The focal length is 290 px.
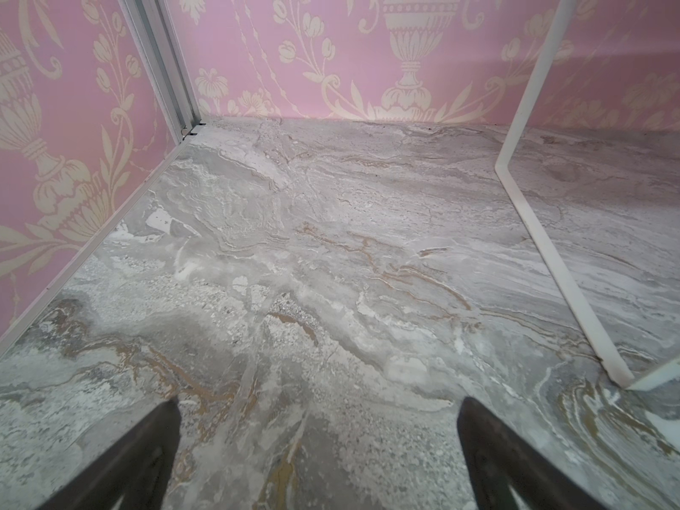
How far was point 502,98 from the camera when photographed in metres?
0.38

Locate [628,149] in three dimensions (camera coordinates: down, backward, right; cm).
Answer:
(-10.7, -33.2, 31.0)

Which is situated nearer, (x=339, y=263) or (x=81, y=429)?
(x=81, y=429)

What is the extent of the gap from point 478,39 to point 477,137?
10.5cm

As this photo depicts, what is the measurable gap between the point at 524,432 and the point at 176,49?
0.51m

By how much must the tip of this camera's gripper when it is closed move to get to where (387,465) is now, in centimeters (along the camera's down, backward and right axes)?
(4.5, -4.5, 3.0)

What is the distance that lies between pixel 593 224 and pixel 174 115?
0.51 m

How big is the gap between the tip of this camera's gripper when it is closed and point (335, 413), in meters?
0.07

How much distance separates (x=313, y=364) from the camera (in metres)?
0.17

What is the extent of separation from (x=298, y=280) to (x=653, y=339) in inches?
8.73

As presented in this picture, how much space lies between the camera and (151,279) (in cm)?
20.6

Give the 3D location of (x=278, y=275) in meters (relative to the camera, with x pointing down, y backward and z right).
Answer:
(0.014, -0.212, -0.047)

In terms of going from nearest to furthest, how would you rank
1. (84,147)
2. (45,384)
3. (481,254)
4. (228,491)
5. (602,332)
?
(228,491) → (45,384) → (602,332) → (481,254) → (84,147)

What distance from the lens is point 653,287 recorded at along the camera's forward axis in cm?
21.3

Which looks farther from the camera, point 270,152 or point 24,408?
point 270,152

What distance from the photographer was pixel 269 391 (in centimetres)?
15.9

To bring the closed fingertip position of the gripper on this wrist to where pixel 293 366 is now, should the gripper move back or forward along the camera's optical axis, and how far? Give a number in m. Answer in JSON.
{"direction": "forward", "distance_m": 0.073}

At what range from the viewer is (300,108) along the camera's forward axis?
16.23 inches

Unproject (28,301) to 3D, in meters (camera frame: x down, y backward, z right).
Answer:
(0.040, -0.241, -0.286)

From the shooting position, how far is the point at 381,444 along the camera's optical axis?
0.15 meters

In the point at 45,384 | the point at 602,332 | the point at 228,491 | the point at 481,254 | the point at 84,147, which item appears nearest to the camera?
the point at 228,491

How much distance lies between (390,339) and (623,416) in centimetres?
12.0

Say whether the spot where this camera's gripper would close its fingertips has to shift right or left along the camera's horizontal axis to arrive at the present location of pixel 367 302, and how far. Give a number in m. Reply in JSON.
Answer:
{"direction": "right", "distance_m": 0.025}

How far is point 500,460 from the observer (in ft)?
0.26

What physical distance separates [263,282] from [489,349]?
153 mm

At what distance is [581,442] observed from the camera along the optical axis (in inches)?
5.94

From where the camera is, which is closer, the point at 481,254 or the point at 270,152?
the point at 481,254
